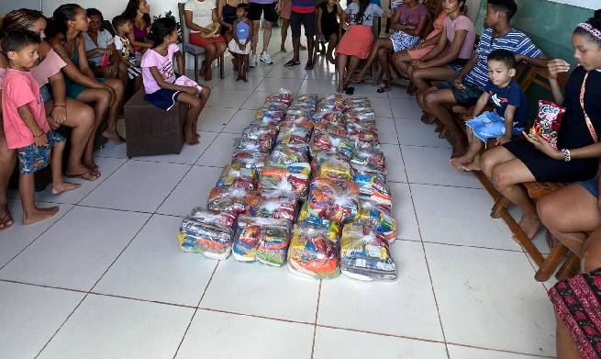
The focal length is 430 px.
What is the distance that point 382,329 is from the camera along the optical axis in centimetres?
169

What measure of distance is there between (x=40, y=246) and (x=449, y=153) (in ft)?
8.77

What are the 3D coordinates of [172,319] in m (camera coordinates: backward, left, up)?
(-1.72, 0.51, -0.55)

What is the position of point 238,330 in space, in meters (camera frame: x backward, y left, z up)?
(-1.67, 0.24, -0.58)

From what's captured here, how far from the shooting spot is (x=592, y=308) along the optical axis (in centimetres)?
129

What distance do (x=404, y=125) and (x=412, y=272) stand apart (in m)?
2.00

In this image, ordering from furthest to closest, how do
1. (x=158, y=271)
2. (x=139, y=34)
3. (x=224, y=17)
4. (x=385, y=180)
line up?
(x=224, y=17) > (x=139, y=34) > (x=385, y=180) > (x=158, y=271)

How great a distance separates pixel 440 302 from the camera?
1.83 m

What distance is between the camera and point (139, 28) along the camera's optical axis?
4177 millimetres

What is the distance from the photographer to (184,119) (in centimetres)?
325

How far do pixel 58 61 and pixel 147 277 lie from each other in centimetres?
147

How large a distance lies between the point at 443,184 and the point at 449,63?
147cm

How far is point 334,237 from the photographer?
2.03m

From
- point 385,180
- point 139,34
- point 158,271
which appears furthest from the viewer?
point 139,34

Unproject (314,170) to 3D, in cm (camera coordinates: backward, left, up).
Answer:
(-260, -8, 6)

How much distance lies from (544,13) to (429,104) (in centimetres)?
98

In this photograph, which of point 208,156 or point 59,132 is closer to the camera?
point 59,132

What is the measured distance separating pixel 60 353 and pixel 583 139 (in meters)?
2.45

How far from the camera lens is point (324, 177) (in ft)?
8.00

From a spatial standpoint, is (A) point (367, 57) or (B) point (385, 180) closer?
(B) point (385, 180)

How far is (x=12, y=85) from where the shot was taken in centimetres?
206

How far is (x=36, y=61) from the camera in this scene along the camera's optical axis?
211 cm
